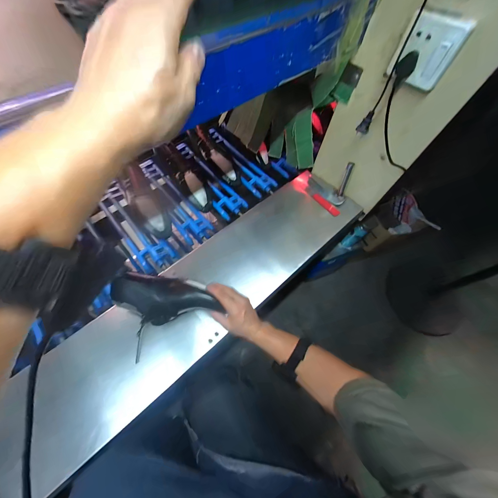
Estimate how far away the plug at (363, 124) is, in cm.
44.4
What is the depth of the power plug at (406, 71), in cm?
39.7
